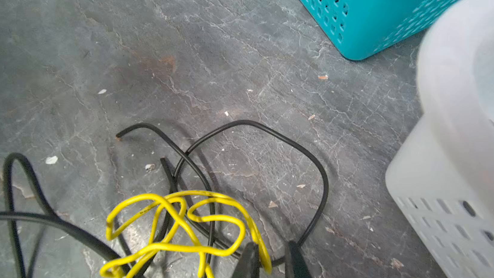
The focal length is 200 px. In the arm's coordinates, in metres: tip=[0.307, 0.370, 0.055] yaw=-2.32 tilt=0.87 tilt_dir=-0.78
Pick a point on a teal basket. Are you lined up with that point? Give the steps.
Teal basket: at (369, 8)
Spot straight below the gripper: (267, 249)
Offset right in the picture ≈ 0.061 m
Offset up in the picture ≈ 0.127 m
Picture right, in the arm's axes = (cos(yaw), sin(yaw)) = (cos(-2.32), sin(-2.32)) = (-0.681, -0.732)
Picture up, in the arm's axes = (-sin(yaw), cos(yaw)) = (0.732, -0.681)
Move = offset right * picture right + offset up * picture up = 0.061 * (-0.681, -0.732) + 0.127 * (0.732, -0.681) = (0.051, -0.131) m
Goal = tip + move = (0.307, 0.370) + (0.051, -0.131) = (0.358, 0.239) m
Distance to move = sqrt(0.051^2 + (-0.131)^2) = 0.141 m
Lined up (within 0.02 m)? 0.141 >= 0.02, so no
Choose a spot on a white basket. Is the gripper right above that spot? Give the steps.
White basket: at (476, 172)
Spot straight below the gripper: (267, 249)
Offset right in the picture ≈ 0.046 m
Offset up in the picture ≈ 0.021 m
Picture right, in the arm's axes = (cos(yaw), sin(yaw)) = (cos(-2.32), sin(-2.32)) = (-0.681, -0.732)
Picture up, in the arm's axes = (-sin(yaw), cos(yaw)) = (0.732, -0.681)
Move = offset right * picture right + offset up * picture up = 0.046 * (-0.681, -0.732) + 0.021 * (0.732, -0.681) = (-0.016, -0.048) m
Goal = tip + move = (0.307, 0.370) + (-0.016, -0.048) = (0.291, 0.322) m
Distance to move = sqrt((-0.016)^2 + (-0.048)^2) = 0.051 m
Lined up (within 0.02 m)? 0.051 >= 0.02, so no
